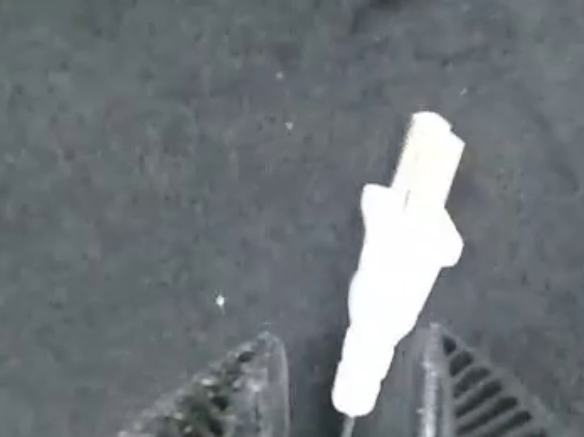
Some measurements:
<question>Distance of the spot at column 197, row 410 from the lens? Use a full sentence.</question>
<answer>The distance from the camera to the spot at column 197, row 410 is 10.6 centimeters.</answer>
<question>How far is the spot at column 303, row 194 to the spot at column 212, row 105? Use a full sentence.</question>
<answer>distance from the spot at column 303, row 194 to the spot at column 212, row 105 is roughly 2.1 centimeters</answer>
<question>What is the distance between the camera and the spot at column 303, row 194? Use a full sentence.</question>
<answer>As far as I can tell, the spot at column 303, row 194 is 13.3 centimeters from the camera.</answer>
